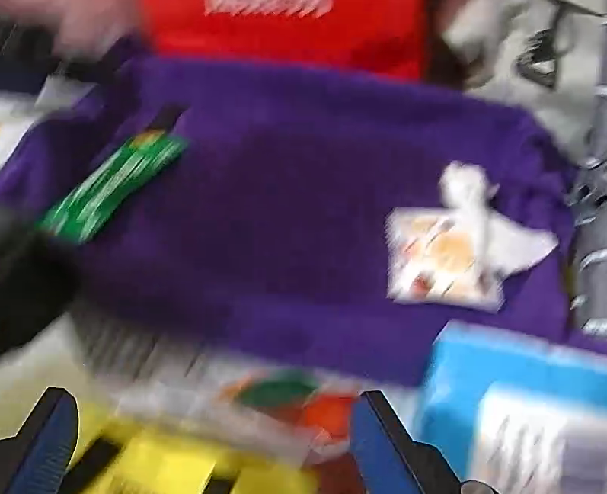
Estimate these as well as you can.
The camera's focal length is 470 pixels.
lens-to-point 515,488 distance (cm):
12.4
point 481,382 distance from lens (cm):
14.8
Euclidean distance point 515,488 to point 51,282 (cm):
23.6
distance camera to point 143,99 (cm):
36.6
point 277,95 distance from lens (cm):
34.7
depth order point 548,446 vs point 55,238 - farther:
point 55,238
